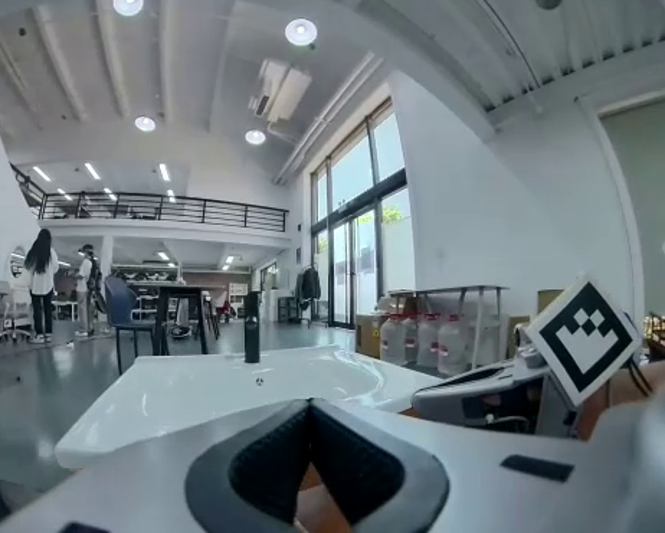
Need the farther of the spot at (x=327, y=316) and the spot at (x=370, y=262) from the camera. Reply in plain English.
My answer is the spot at (x=327, y=316).
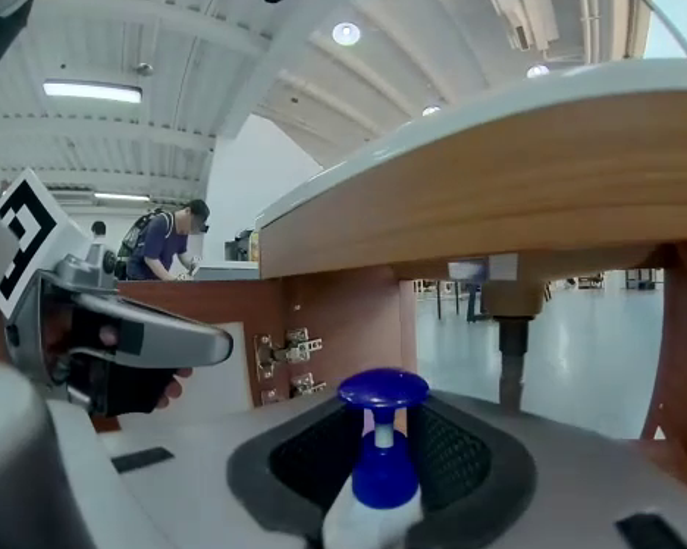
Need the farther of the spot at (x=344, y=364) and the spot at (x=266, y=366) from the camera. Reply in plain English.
My answer is the spot at (x=344, y=364).
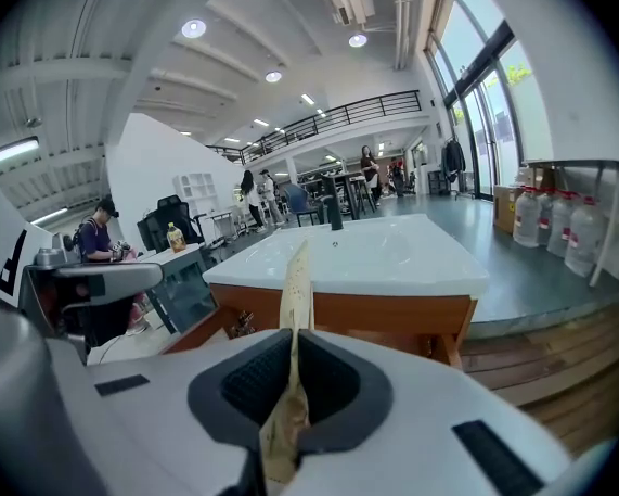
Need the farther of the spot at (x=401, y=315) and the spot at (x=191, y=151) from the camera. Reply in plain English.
My answer is the spot at (x=191, y=151).
